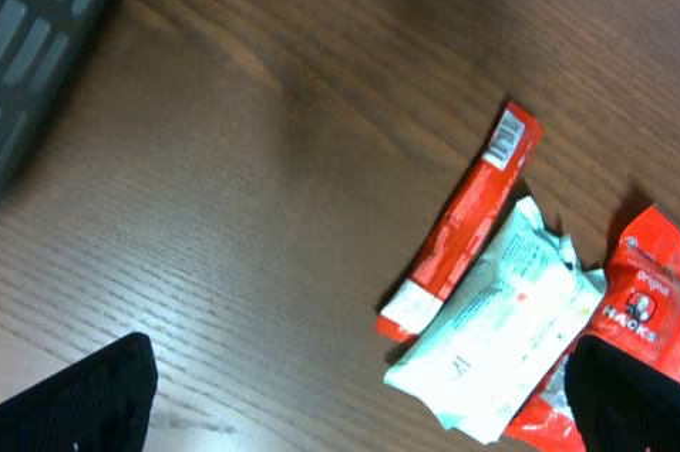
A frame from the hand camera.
### sideways offset the orange packet at pixel column 669, row 314 vs gripper
(Unit: cm) Roughly is fine.
Right by 18 centimetres.

### If I'm looking through this camera, how far away is the orange packet at pixel column 669, row 314? (Unit: cm) Roughly is fine.
Around 27 centimetres.

